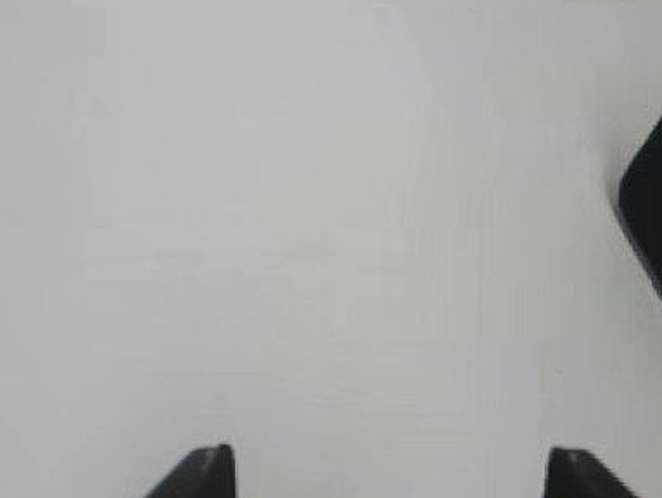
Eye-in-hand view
[INFO] the point at (298,284) depth beyond the point at (381,457): 0.079 metres
[INFO] the point at (289,134) depth beyond the point at (137,427): 0.174 metres
[INFO] the point at (147,6) depth beyond the point at (657,201): 0.195 metres
[INFO] the point at (16,414) z-depth: 0.419 metres
